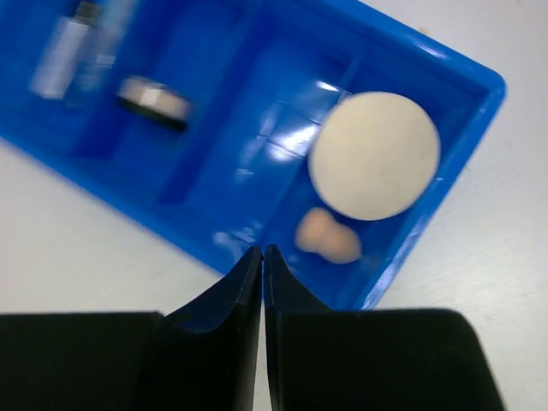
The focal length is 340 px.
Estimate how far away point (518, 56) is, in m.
0.27
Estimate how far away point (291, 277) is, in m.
0.10
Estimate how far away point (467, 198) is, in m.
0.28
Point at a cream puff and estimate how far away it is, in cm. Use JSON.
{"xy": [329, 236], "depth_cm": 26.7}
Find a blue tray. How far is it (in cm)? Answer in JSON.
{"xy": [476, 79], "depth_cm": 20.0}
